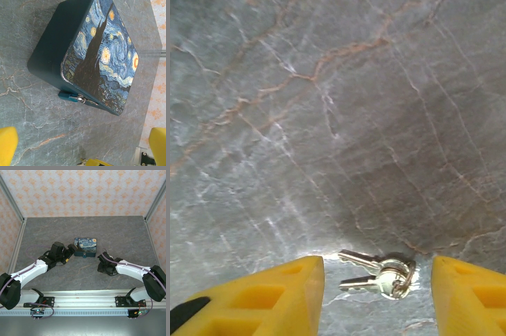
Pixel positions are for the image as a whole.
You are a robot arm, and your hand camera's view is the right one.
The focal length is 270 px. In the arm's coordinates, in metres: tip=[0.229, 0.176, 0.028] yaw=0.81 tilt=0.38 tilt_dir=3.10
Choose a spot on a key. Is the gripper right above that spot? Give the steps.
Key: pixel (359, 259)
Where the gripper would land: (388, 249)
Gap right in the picture: about -0.011 m
Gap up in the picture: about -0.005 m
Picture right, in the arm's axes = (cos(yaw), sin(yaw)) = (cos(0.81), sin(0.81)) = (0.689, 0.724)
Picture up, in the arm's axes = (-sin(yaw), cos(yaw)) = (-0.724, 0.689)
Move = gap right * picture right + gap up * picture up = -0.011 * (0.689, 0.724) + (-0.005) * (-0.724, 0.689) = (-0.004, -0.011) m
New position = tip + move = (0.229, 0.176) + (-0.004, -0.011) = (0.225, 0.165) m
Length of the move = sqrt((-0.004)^2 + (-0.011)^2) = 0.012 m
Lined up (within 0.02 m)? 0.012 < 0.02, so yes
